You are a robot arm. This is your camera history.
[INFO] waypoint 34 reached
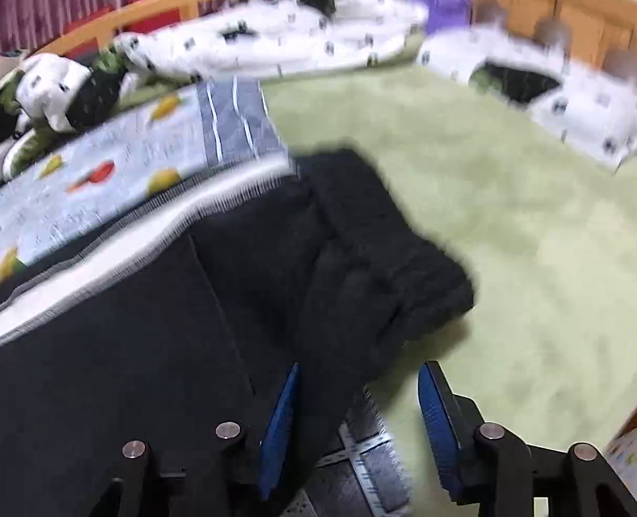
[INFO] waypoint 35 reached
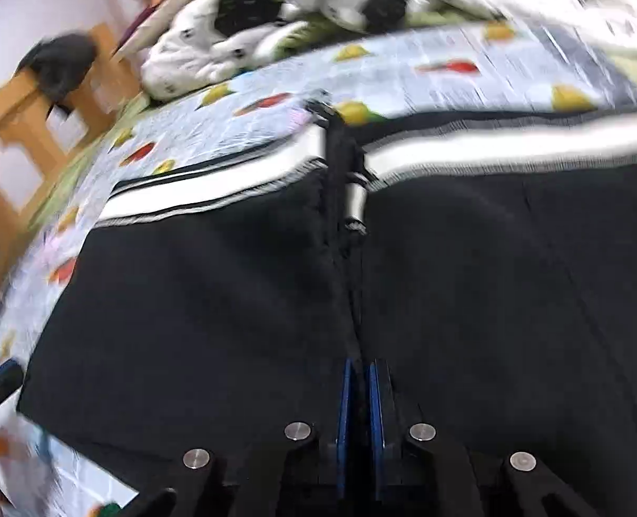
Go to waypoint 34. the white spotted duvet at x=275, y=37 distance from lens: 0.572 meters
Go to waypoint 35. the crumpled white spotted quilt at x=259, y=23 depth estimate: 0.503 meters
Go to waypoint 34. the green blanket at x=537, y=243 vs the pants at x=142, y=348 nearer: the pants
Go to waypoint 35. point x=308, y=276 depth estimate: 0.161 meters
